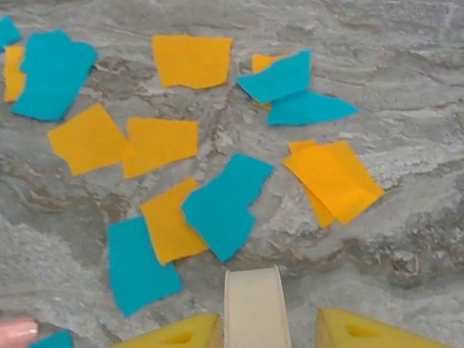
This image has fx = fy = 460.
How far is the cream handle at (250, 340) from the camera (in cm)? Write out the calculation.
True span ≈ 1.4 cm
Opposite edges: (224, 344), (290, 336)
Apparent span = √((290 − 224)² + (344 − 336)²) = 66 px
Distance = focal length × true span ÷ apparent span = 460 × 1.4 ÷ 66 = 9.8 cm
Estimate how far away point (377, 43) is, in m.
0.39
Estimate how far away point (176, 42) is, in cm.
38.6
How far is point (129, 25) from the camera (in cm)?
39.8
